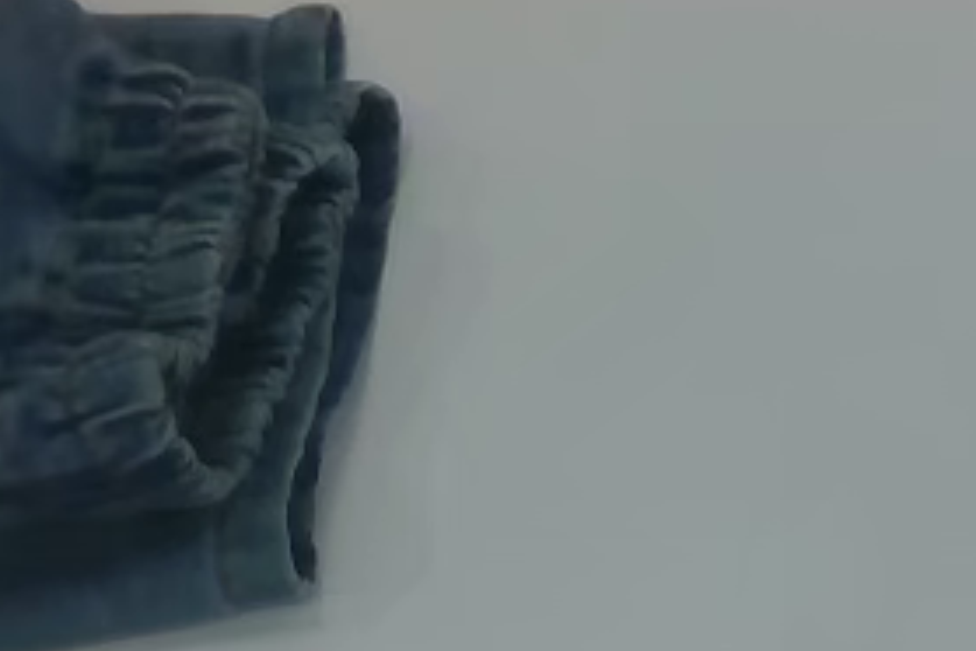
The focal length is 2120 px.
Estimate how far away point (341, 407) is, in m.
0.53
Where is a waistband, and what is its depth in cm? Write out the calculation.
Pixel: (225, 278)
Endpoints: (57, 258), (364, 326)
Apparent size = sqrt((364 - 57)^2 + (326 - 258)^2) = 314 px
True size ≈ 7.7 cm
Depth = focal length * true size / apparent size = 2120 * 7.7 / 314 = 52.0 cm
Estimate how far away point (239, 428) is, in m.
0.48
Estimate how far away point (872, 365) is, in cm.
52.8
